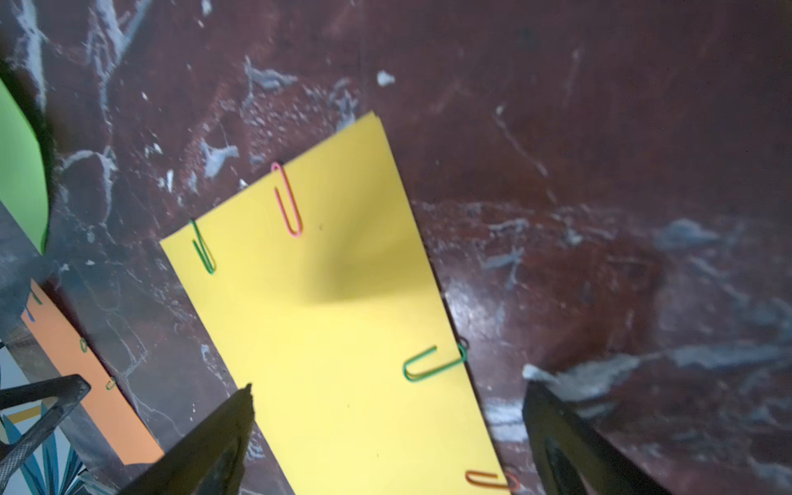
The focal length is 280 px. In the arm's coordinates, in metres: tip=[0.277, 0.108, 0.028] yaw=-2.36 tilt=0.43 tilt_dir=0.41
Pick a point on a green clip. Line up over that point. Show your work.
Green clip: at (413, 377)
Going straight down, the gripper lands at: (410, 363)
Error right in the image ≈ 0.002 m
Error up in the image ≈ -0.006 m
Image right, in the arm's axes = (cos(yaw), sin(yaw)) = (cos(-2.36), sin(-2.36)) = (-0.710, -0.704)
Image up, in the arm's axes = (-sin(yaw), cos(yaw)) = (0.704, -0.710)
Move = error right × image right + error up × image up = 0.002 × (-0.710, -0.704) + (-0.006) × (0.704, -0.710) = (-0.006, 0.003) m
New position = tip + move = (0.277, 0.108) + (-0.006, 0.003) = (0.271, 0.111) m
Length of the move = √((-0.006)² + 0.003²) = 0.007 m
Already lined up (within 0.02 m)? 0.007 < 0.02, so yes
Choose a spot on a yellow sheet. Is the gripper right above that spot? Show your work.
Yellow sheet: at (320, 308)
Going straight down, the gripper lands at: (410, 363)
Error right in the image ≈ -0.042 m
Error up in the image ≈ 0.014 m
Image right, in the arm's axes = (cos(yaw), sin(yaw)) = (cos(-2.36), sin(-2.36)) = (-0.710, -0.704)
Image up, in the arm's axes = (-sin(yaw), cos(yaw)) = (0.704, -0.710)
Move = error right × image right + error up × image up = -0.042 × (-0.710, -0.704) + 0.014 × (0.704, -0.710) = (0.040, 0.020) m
New position = tip + move = (0.277, 0.108) + (0.040, 0.020) = (0.317, 0.128) m
Length of the move = √(0.040² + 0.020²) = 0.045 m
Lined up (within 0.02 m)? 0.045 ≥ 0.02, so no
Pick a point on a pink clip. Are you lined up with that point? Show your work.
Pink clip: at (276, 166)
Going straight down, the gripper lands at: (410, 363)
Error right in the image ≈ -0.056 m
Error up in the image ≈ 0.071 m
Image right, in the arm's axes = (cos(yaw), sin(yaw)) = (cos(-2.36), sin(-2.36)) = (-0.710, -0.704)
Image up, in the arm's axes = (-sin(yaw), cos(yaw)) = (0.704, -0.710)
Move = error right × image right + error up × image up = -0.056 × (-0.710, -0.704) + 0.071 × (0.704, -0.710) = (0.090, -0.011) m
New position = tip + move = (0.277, 0.108) + (0.090, -0.011) = (0.367, 0.097) m
Length of the move = √(0.090² + (-0.011)²) = 0.091 m
Lined up (within 0.02 m)? 0.091 ≥ 0.02, so no
